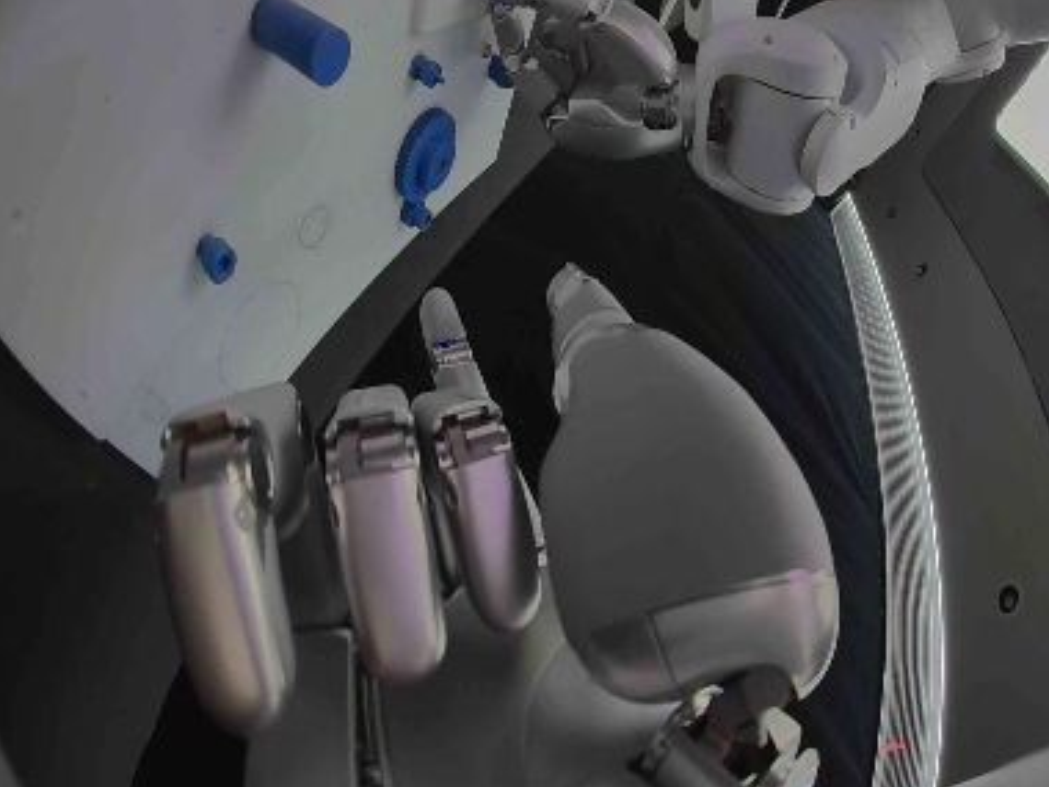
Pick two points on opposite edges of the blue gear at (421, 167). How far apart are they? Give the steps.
Actual span ≈ 7.7 cm
Endpoints: (400, 218), (445, 111)
Span in pixels = √((445 − 400)² + (218 − 111)²) = 116 px
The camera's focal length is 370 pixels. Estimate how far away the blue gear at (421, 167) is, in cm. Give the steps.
Depth = focal length × actual span ÷ span in pixels = 370 × 7.7 ÷ 116 = 24.6 cm
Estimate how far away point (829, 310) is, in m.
1.572
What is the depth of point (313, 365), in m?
0.264
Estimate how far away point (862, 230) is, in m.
1.977
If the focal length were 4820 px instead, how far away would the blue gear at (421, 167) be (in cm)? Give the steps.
Depth = focal length × actual span ÷ span in pixels = 4820 × 7.7 ÷ 116 = 319.9 cm
